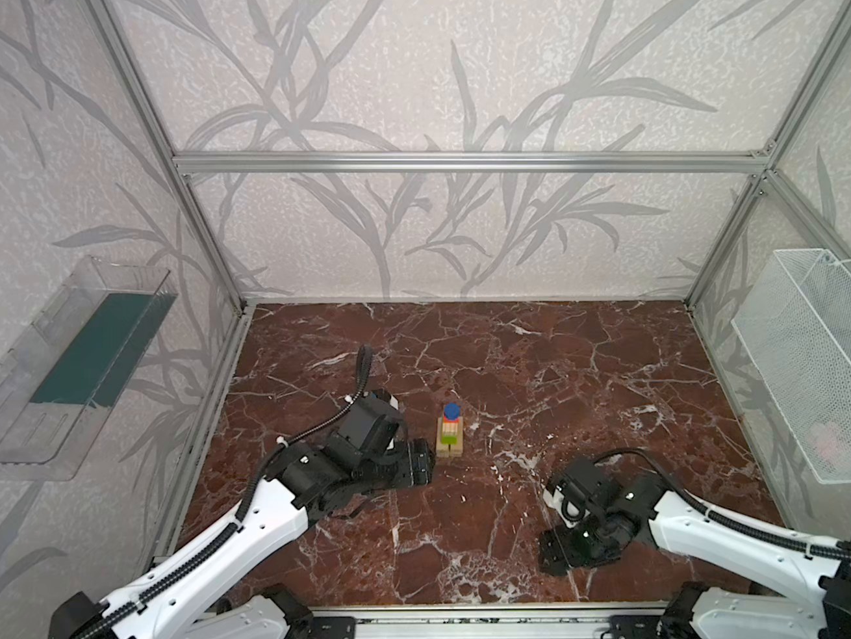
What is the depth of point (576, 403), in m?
1.053
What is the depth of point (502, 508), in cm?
89.6
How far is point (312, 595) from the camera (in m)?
0.801
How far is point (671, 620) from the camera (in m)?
0.670
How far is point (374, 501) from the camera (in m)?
0.905
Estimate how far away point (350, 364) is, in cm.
111.4
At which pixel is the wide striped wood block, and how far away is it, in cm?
(450, 428), 92.2 cm
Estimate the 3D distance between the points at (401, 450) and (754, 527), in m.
0.431
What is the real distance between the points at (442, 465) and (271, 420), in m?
0.381
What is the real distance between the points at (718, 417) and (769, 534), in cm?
59.8
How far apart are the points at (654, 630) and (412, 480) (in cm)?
46.8
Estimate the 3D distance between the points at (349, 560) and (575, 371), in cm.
62.6
